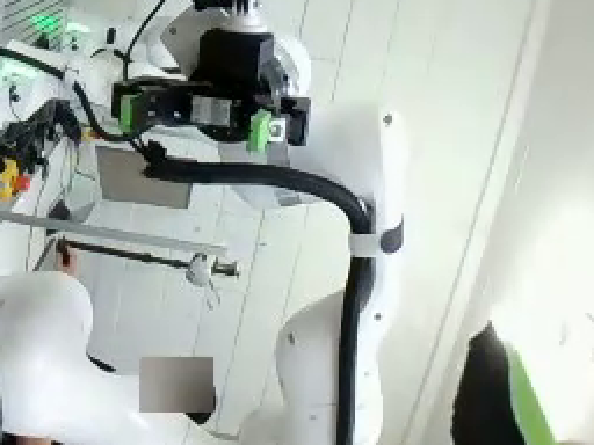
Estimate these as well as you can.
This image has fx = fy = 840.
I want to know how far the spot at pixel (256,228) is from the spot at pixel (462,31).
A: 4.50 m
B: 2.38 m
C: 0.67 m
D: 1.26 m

D

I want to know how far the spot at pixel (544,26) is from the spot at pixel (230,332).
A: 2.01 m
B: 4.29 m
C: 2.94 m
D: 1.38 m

A

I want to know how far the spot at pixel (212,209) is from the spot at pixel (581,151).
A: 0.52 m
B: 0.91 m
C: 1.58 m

C

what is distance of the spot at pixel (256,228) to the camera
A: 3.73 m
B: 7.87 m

A

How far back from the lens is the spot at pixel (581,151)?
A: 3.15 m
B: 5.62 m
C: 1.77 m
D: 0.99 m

A

